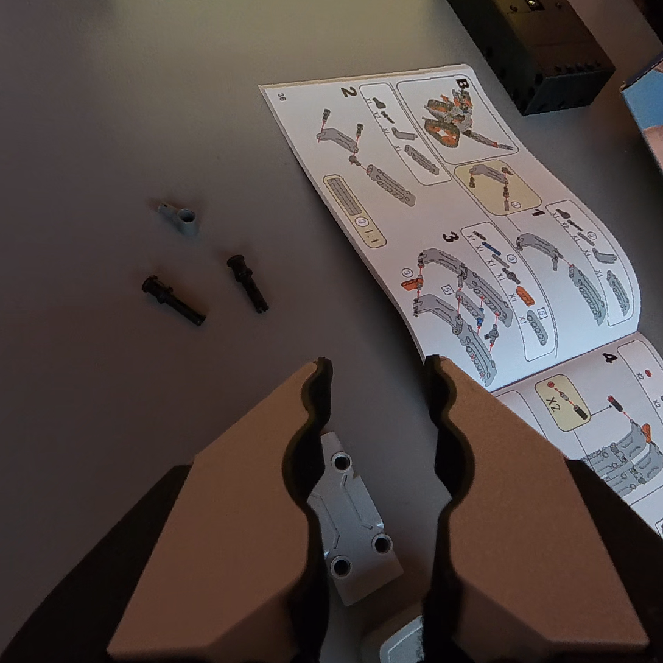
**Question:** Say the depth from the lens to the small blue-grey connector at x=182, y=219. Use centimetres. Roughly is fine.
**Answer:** 21 cm

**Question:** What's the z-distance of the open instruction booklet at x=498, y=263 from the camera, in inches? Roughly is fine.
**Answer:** 9 in

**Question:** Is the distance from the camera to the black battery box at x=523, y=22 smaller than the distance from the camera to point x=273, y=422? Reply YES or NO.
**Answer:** NO

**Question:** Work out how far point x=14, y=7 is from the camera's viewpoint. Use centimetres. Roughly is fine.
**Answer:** 25 cm

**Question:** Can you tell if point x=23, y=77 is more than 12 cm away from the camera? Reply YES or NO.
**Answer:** YES

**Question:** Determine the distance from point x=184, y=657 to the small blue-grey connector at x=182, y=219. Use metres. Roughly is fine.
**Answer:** 0.18 m

